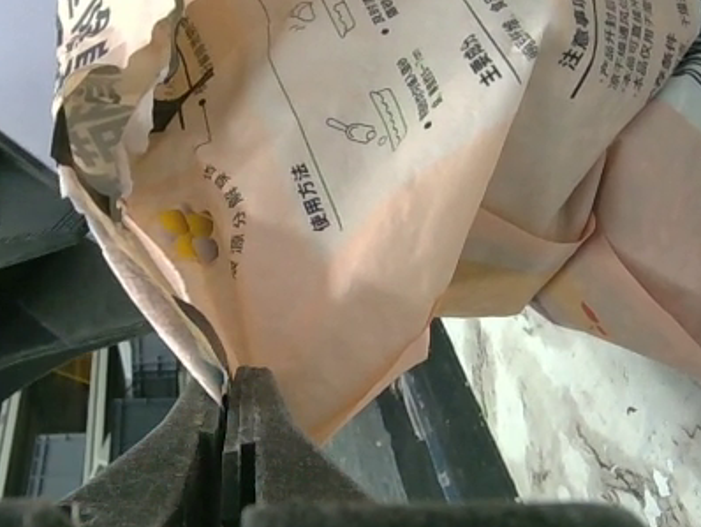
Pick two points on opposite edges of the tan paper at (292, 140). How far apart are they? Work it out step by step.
Physical size ≈ 13.8 cm
Edge pixels: (67, 166), (648, 99)
Size in pixels = √((648 - 67)² + (166 - 99)²) = 585 px
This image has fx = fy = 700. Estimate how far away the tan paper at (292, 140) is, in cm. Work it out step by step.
Distance from the camera = focal length · physical size / size in pixels = 700 · 13.8 / 585 = 16.5 cm
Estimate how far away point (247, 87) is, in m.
0.176
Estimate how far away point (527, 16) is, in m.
0.154
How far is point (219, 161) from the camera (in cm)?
17.2
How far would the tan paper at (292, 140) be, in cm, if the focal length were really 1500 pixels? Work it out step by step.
Distance from the camera = focal length · physical size / size in pixels = 1500 · 13.8 / 585 = 35.4 cm
